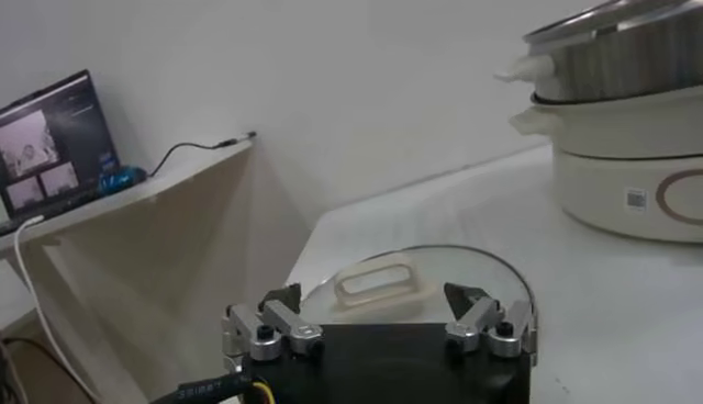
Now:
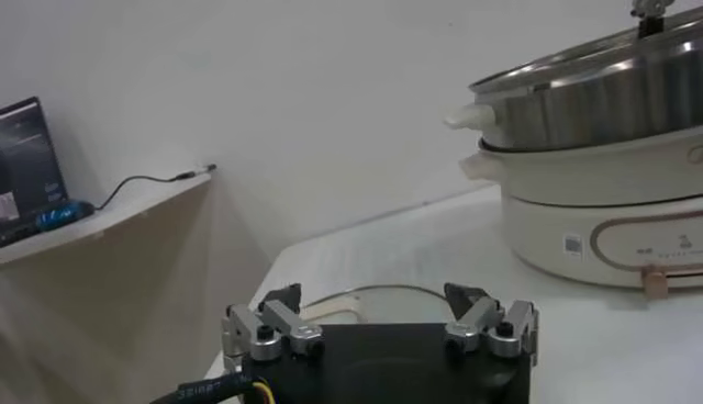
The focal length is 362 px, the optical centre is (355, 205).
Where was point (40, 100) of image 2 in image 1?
[90, 73]
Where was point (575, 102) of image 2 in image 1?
[648, 43]
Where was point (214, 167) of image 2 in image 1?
[255, 134]
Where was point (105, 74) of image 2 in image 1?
[148, 44]
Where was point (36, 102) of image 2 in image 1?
[87, 75]
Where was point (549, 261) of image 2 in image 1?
[606, 219]
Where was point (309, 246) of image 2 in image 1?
[348, 211]
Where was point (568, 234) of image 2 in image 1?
[630, 188]
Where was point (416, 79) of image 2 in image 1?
[459, 36]
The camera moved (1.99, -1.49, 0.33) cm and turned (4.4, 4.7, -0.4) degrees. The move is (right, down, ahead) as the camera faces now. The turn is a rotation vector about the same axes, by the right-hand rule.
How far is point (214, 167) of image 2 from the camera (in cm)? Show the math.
Match in image 1: (255, 134)
Lens distortion: small
Corrected for the turn = (255, 134) rotated by (-4.4, -4.7, 0.4) degrees = (224, 160)
Parallax in x = 224 - 214 = 10 px
Pixels from centre = 224 - 355 = -131 px
Depth = (focal length * move right - pixels from centre * move ahead) / parallax = (362 * 1.99 - (-131) * 0.33) / 10 = (720.38 - (-43.23)) / 10 = 763.61 / 10 = 76.4 cm
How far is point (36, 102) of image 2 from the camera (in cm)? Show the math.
Match in image 1: (87, 75)
Lens distortion: small
Corrected for the turn = (87, 75) rotated by (-4.4, -4.7, 0.4) degrees = (47, 96)
Parallax in x = 47 - 36 = 11 px
Pixels from centre = 47 - 355 = -308 px
Depth = (focal length * move right - pixels from centre * move ahead) / parallax = (362 * 1.99 - (-308) * 0.33) / 11 = (720.38 - (-101.64)) / 11 = 822.02 / 11 = 74.7 cm
